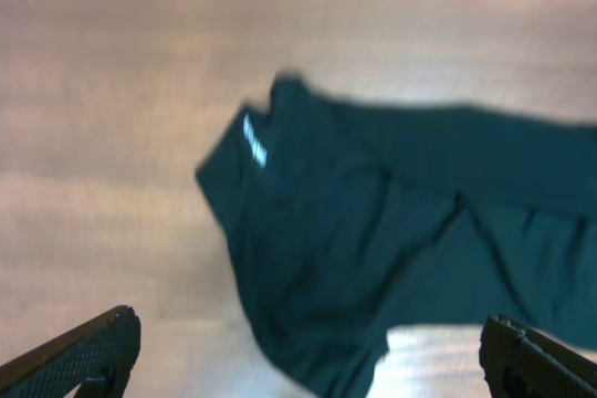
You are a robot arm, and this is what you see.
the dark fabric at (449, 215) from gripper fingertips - 40.8 centimeters
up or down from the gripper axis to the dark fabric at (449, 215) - down
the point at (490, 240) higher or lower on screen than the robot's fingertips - higher
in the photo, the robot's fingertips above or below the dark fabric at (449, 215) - below
